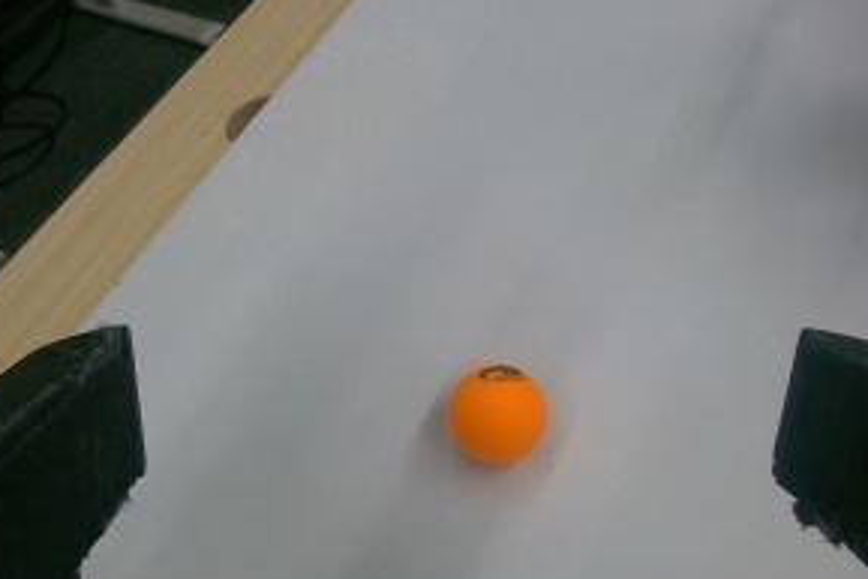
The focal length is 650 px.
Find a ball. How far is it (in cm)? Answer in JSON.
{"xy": [500, 415], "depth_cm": 25.3}
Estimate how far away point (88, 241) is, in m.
0.409
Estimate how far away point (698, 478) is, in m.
0.267
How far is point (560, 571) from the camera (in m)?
0.257
